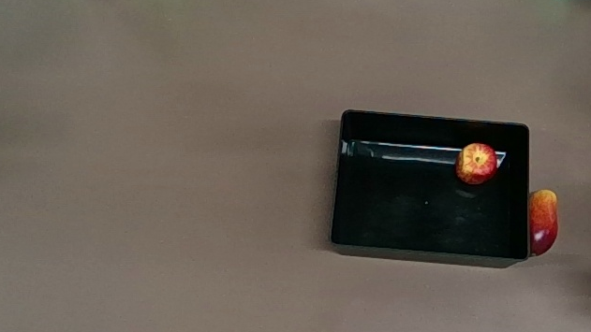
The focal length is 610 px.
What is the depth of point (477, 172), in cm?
106.8
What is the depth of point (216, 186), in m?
1.121
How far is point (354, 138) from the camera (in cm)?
114.5
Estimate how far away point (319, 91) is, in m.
1.184
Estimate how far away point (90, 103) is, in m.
1.174
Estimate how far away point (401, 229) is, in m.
1.091
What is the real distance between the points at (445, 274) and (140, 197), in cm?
56.5
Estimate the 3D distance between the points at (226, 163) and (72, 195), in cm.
28.3
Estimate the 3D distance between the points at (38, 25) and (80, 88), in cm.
17.6
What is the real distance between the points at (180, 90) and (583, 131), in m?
0.775
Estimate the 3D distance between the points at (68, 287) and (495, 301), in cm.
73.9
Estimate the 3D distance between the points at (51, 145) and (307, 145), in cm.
48.1
